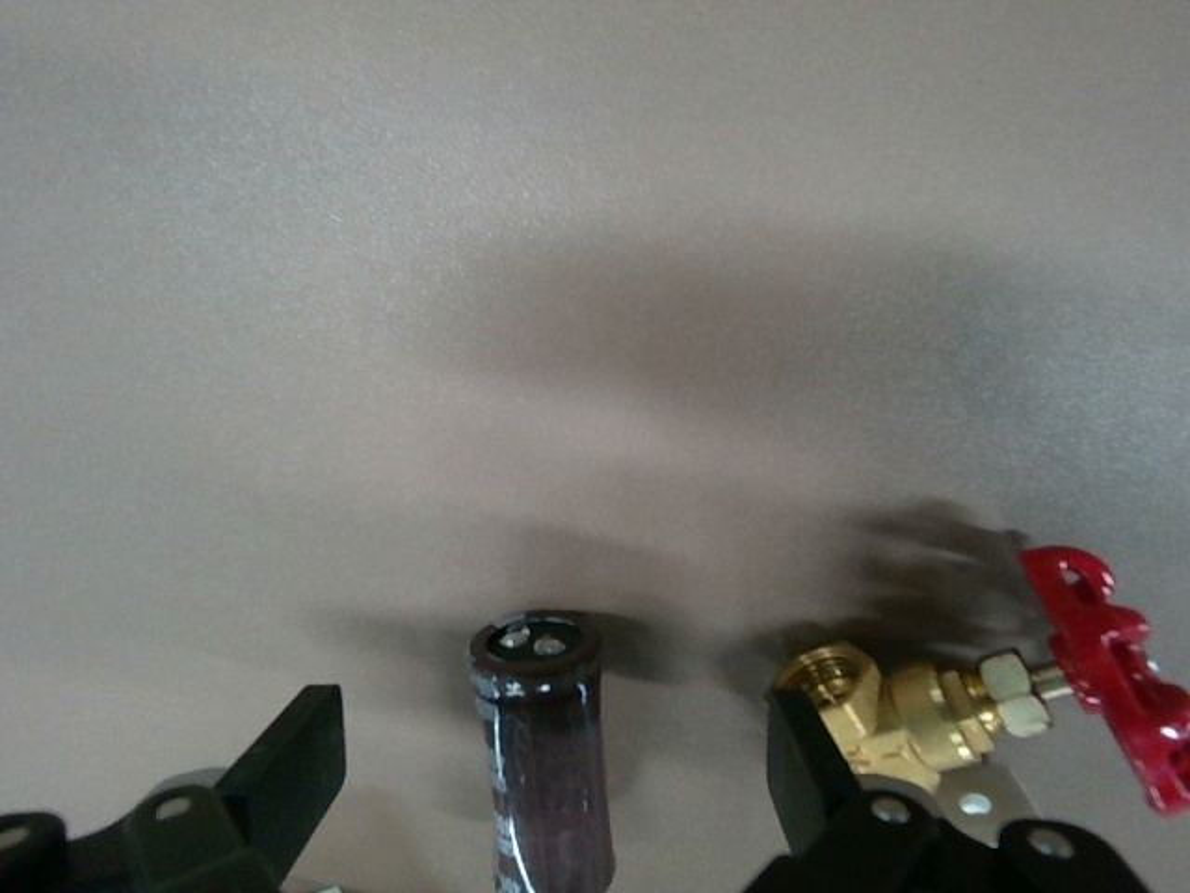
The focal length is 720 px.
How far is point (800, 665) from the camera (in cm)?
16.7
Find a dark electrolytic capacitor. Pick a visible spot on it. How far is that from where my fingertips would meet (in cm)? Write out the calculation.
Where the fingertips would meet: pixel (555, 727), depth ≈ 16.4 cm
Dark electrolytic capacitor: pixel (545, 746), depth ≈ 15.1 cm
Forward = object depth − fingertip depth = 15.1 − 16.4 = -1.3 cm
Right of the fingertips ≈ -0.1 cm
Down from the fingertips ≈ -0.1 cm
Total distance = √(forward² + right² + down²) = √((-1.3)² + (-0.1)² + (-0.1)²) = 1.3 cm
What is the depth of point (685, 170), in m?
0.150
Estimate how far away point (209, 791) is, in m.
0.109
